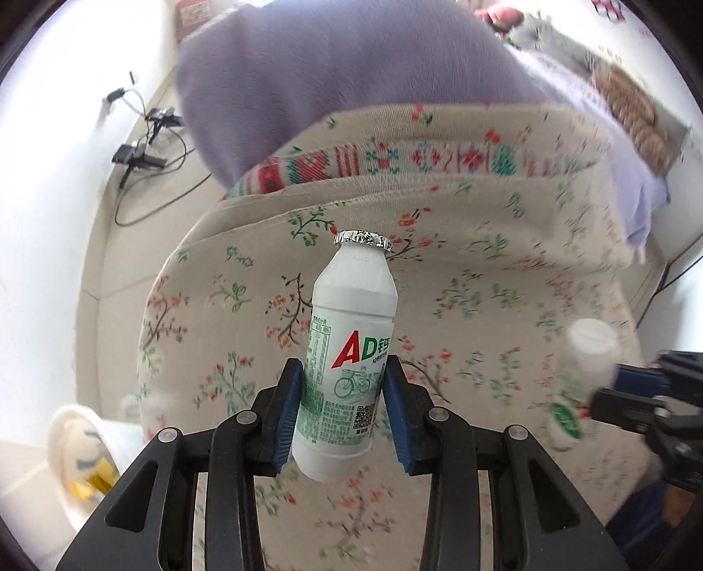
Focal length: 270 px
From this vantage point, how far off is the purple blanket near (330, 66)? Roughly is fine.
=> 4 inches
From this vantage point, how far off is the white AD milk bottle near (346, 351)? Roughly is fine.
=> 4 inches
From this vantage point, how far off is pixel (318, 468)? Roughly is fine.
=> 4 inches
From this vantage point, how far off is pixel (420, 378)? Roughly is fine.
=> 7 inches
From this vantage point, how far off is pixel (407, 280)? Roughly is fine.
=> 7 inches
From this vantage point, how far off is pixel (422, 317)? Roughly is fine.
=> 7 inches
